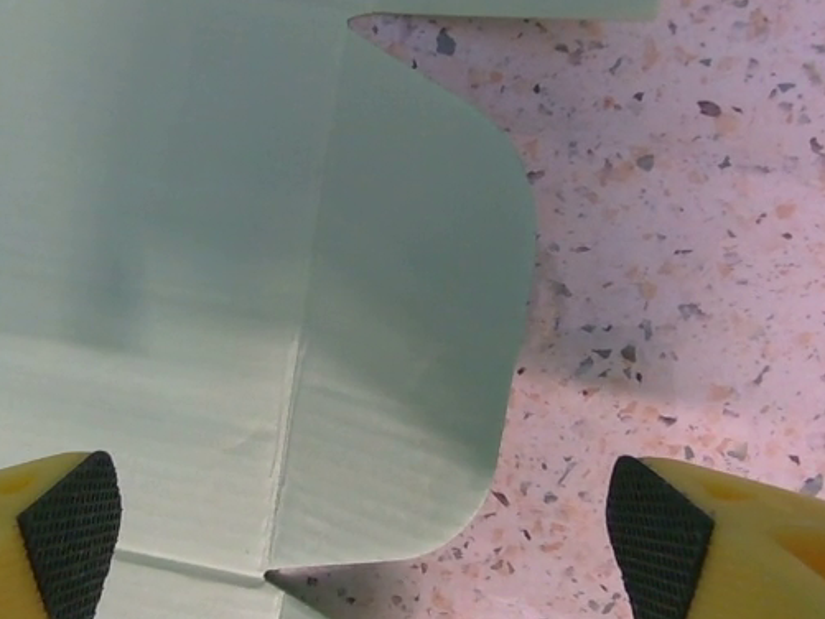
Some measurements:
From the viewpoint of this photo, the flat paper box at [74, 190] is 12 centimeters away.
The sideways and vertical offset from the gripper's axis to the flat paper box at [74, 190] is 5 centimeters left and 3 centimeters up.
